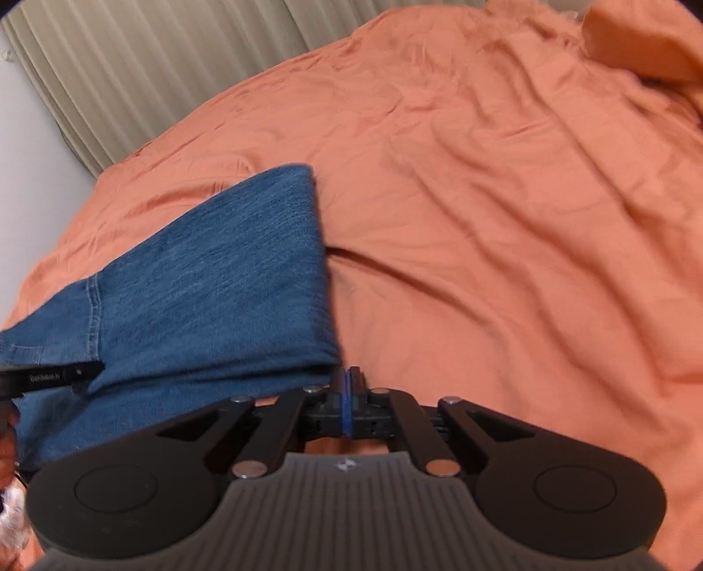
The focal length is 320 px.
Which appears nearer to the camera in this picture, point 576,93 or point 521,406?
point 521,406

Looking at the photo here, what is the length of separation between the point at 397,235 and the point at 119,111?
1836mm

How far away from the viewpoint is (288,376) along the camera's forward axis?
164 millimetres

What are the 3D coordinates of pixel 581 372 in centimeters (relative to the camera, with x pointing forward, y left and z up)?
(11.3, -10.0, -3.3)

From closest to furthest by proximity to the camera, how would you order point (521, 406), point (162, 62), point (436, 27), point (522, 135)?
point (521, 406)
point (522, 135)
point (436, 27)
point (162, 62)

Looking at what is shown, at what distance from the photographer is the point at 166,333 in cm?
20.5

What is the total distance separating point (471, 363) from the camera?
0.140m

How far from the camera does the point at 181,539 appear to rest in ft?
0.118

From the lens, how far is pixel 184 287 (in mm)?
239

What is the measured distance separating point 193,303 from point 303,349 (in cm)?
10.9

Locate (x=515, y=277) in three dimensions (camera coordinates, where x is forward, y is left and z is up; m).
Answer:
(0.155, -0.086, 0.010)

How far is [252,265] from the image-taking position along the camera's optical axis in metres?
0.229

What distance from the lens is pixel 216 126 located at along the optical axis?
58.3cm

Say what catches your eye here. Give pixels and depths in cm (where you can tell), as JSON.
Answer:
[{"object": "orange pillow", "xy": [650, 39]}, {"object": "jeans", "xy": [228, 281], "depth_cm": 22.6}]

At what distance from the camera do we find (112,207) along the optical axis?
1.655ft

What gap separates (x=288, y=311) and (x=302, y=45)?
1.659m

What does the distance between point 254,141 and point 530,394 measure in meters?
0.445

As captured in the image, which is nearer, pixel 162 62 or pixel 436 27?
pixel 436 27
